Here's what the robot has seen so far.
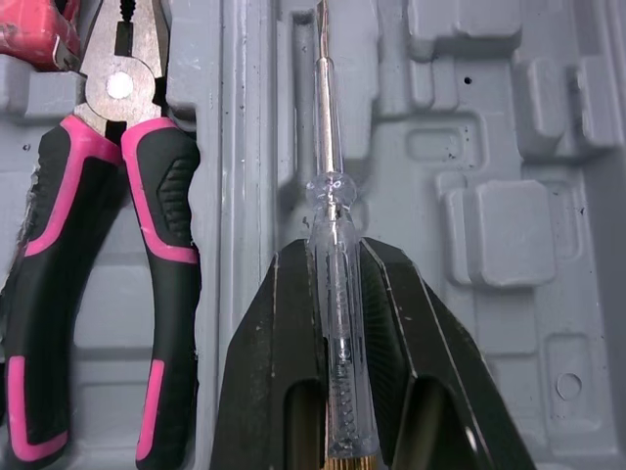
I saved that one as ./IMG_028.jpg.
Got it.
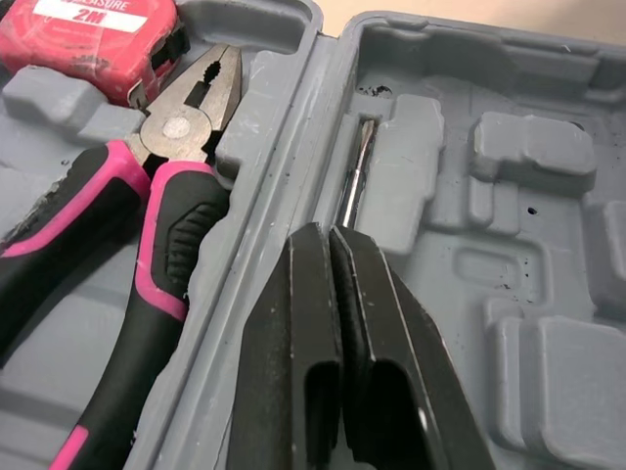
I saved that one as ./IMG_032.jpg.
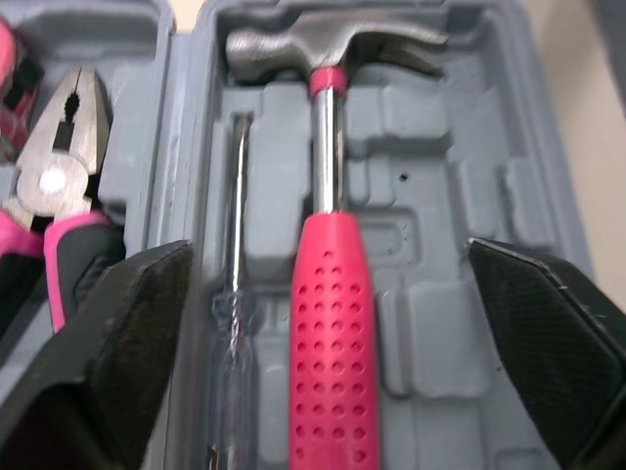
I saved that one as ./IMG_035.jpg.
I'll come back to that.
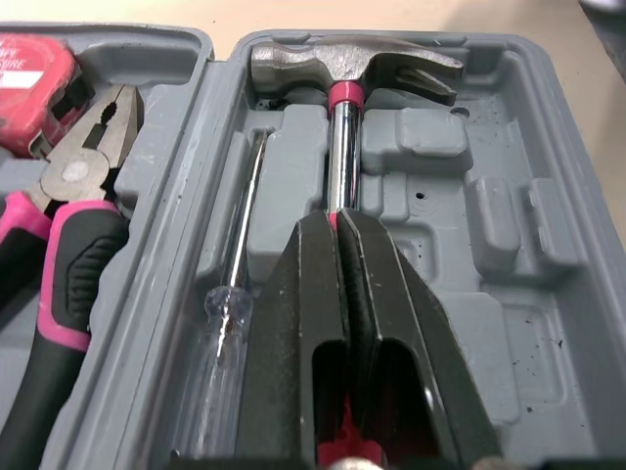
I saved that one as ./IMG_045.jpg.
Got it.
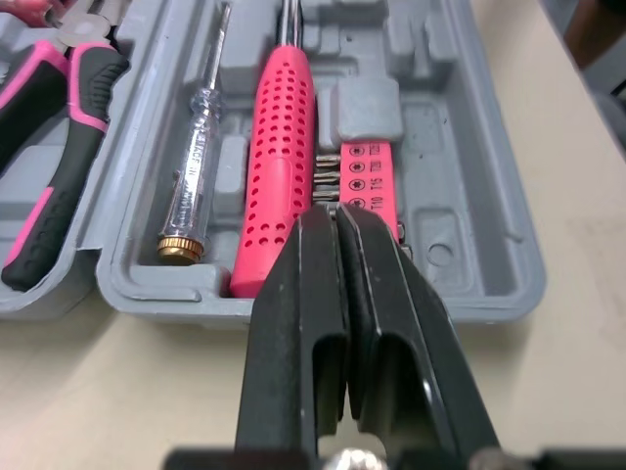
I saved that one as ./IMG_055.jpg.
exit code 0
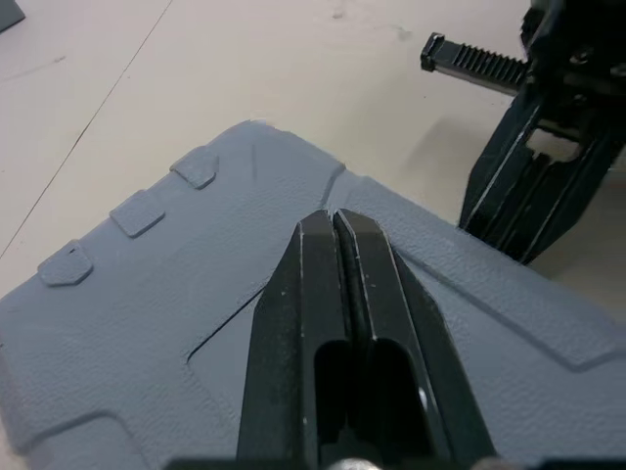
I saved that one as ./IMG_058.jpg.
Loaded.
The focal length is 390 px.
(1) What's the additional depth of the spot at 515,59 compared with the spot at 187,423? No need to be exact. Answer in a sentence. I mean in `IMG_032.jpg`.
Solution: My estimate is 6 cm.
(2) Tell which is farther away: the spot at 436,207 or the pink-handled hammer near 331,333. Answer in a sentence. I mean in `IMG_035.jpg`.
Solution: The spot at 436,207 is farther.
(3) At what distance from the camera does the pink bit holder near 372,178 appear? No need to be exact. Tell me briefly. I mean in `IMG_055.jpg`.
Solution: 12 cm.
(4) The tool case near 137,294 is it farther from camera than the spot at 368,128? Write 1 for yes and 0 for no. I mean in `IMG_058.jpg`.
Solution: 0
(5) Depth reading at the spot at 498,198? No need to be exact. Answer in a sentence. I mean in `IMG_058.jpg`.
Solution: It's about 12 cm away.
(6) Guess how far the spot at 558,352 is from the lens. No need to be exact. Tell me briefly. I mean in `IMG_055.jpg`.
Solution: Approximately 10 cm.
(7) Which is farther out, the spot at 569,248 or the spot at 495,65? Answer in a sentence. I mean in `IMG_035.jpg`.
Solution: The spot at 495,65 is farther.
